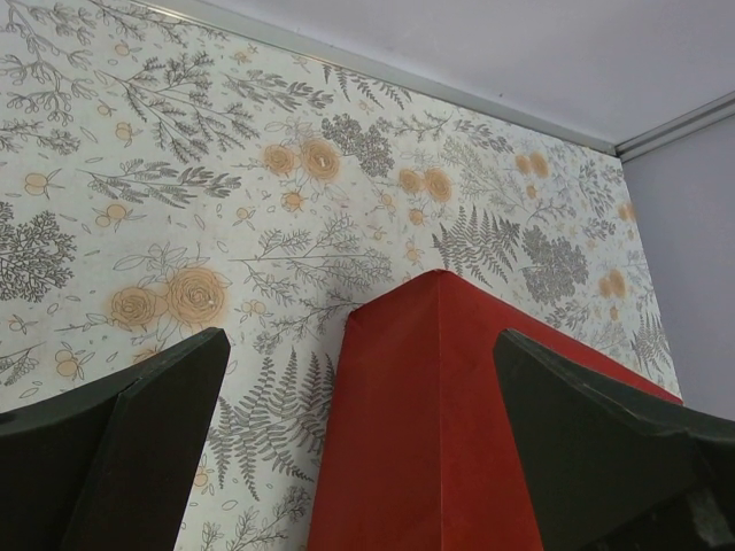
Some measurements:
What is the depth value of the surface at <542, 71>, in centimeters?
56.6 centimeters
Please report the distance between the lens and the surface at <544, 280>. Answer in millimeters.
567 millimeters
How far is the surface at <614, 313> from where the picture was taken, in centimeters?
64.7 centimeters
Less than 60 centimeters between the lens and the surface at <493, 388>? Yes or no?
Yes
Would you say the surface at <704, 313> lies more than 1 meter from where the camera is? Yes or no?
No
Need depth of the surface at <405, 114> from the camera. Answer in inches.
19.4 inches
